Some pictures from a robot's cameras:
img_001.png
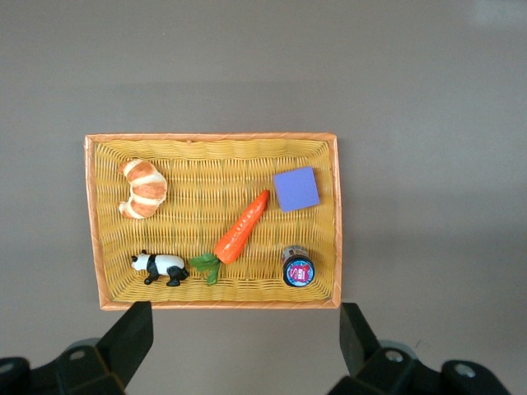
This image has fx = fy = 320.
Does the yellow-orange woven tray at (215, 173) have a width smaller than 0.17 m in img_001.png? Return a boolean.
False
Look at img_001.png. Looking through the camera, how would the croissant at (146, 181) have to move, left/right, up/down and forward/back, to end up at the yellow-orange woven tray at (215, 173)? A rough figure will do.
Right: 0.10 m, then up: 0.02 m, then forward: 0.05 m.
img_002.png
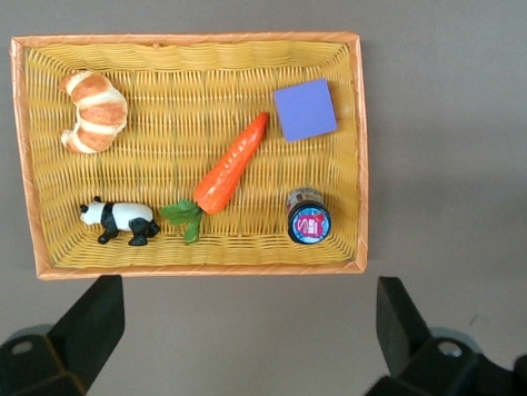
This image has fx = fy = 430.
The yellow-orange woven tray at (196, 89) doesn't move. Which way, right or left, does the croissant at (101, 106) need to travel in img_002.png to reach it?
Right.
